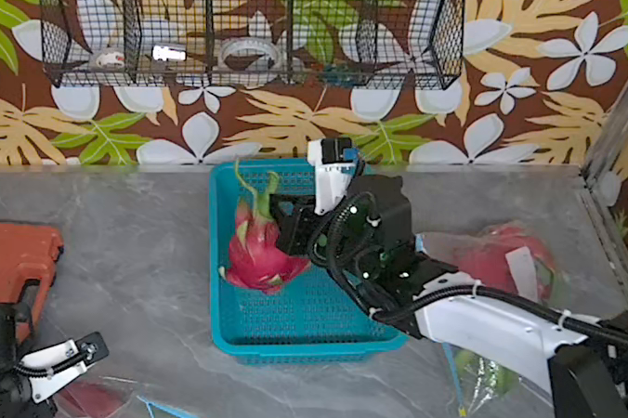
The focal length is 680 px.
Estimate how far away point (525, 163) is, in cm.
126.4
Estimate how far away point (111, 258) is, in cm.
110.8
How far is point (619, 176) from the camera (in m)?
1.205
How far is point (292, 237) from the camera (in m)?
0.804
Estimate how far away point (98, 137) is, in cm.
121.8
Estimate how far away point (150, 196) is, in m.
1.194
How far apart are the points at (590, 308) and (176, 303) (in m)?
0.639
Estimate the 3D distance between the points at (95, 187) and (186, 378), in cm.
41.0
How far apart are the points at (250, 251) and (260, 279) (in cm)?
4.3
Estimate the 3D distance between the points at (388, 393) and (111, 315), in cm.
42.8
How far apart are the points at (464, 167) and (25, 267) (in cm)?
79.8
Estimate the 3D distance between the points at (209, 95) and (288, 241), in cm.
42.8
